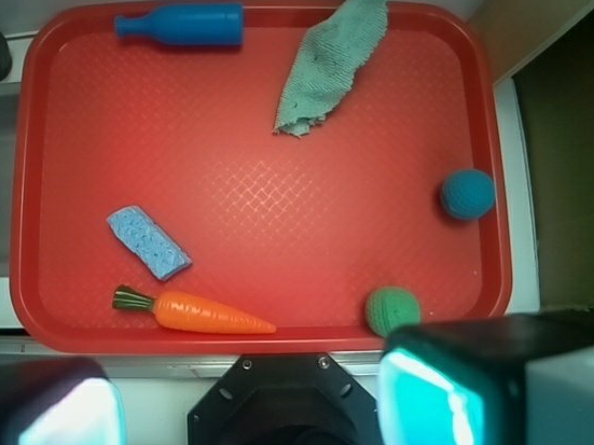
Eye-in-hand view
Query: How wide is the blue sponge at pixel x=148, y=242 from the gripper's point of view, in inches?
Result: 1.2 in.
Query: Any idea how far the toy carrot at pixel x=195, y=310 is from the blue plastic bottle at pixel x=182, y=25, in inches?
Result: 9.7 in.
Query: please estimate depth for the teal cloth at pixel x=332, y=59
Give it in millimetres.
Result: 293 mm.
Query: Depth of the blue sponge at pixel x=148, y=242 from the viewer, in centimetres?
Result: 29.7 cm.
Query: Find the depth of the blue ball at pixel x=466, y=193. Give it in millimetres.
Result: 291 mm.
